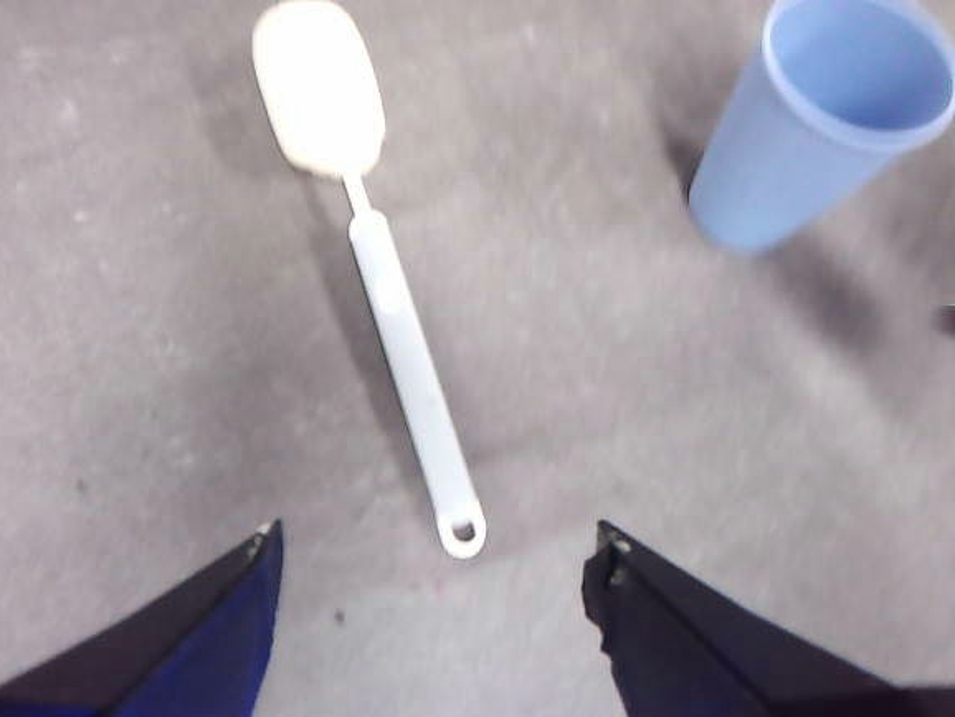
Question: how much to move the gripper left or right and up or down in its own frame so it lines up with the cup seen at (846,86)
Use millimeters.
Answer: To center the cup seen at (846,86) on the tool axis, the gripper moves 189 mm right and 85 mm up.

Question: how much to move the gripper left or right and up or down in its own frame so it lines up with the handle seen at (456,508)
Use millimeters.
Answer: Move the gripper 8 mm right and 88 mm down.

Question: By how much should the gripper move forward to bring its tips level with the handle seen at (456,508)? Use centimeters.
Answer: 17.5 cm in the pointing direction.

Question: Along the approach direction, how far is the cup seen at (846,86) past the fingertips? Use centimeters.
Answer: 26.2 cm from the fingertips.

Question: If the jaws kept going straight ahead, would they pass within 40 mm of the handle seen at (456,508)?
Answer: No

